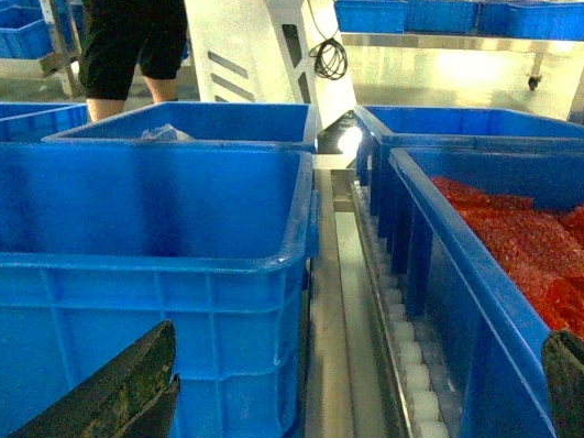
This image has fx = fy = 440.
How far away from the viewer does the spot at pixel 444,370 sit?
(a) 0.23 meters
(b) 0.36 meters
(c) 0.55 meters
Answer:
(b)
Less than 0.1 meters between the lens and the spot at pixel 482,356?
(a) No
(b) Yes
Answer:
(a)
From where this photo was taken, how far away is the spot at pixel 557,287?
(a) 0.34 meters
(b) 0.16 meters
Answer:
(a)
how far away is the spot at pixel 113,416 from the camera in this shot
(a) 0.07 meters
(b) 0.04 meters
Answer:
(a)
